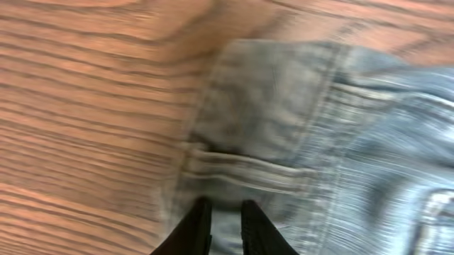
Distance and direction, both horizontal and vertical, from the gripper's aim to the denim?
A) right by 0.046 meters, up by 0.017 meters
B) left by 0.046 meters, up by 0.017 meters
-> A
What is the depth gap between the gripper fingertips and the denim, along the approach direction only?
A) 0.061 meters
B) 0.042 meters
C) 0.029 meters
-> C
